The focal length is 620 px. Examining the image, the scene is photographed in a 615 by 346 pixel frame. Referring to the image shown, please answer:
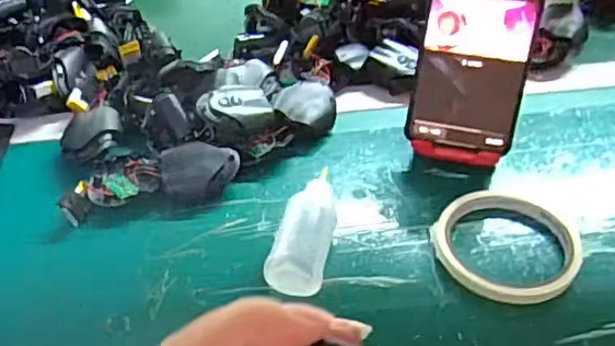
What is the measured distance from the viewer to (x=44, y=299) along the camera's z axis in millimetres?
408

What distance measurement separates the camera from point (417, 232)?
454 mm

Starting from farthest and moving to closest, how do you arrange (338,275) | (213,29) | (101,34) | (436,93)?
1. (213,29)
2. (101,34)
3. (436,93)
4. (338,275)

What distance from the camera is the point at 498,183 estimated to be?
19.36 inches

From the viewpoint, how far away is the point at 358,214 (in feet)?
1.525

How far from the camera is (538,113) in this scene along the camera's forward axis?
1.816ft

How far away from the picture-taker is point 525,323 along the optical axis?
40.4 cm

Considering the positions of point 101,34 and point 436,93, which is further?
point 101,34

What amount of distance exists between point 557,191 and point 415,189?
0.344 ft

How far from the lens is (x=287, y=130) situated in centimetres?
51.2

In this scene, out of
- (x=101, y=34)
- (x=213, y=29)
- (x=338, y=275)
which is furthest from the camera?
(x=213, y=29)

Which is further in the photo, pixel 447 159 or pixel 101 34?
pixel 101 34

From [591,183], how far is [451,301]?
0.162m

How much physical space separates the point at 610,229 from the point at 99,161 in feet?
1.270

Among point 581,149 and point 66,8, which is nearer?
point 581,149

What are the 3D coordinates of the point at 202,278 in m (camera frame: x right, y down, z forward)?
(-0.072, 0.073, 0.422)

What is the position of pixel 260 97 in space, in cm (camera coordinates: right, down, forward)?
(-3.9, -6.3, 51.3)

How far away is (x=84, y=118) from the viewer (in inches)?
20.25

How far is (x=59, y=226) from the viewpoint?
0.450m

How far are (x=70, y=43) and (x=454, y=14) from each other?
0.352m

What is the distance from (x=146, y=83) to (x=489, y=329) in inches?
14.55

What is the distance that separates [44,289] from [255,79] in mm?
254

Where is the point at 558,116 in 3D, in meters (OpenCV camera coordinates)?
(0.213, -0.048, 0.553)
